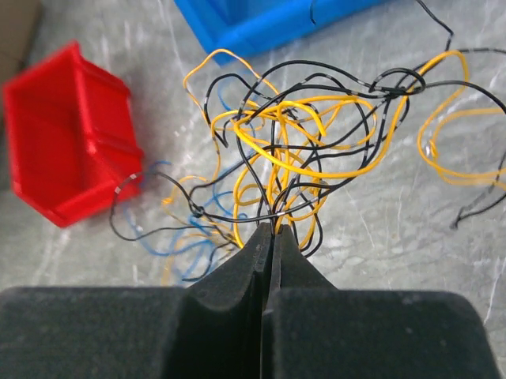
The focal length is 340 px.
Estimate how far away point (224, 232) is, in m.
0.370
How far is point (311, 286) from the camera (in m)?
0.080
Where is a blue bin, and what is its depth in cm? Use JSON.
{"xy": [245, 27], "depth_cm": 33.4}
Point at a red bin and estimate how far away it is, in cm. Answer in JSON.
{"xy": [75, 153], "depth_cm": 45.9}
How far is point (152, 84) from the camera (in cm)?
43.6
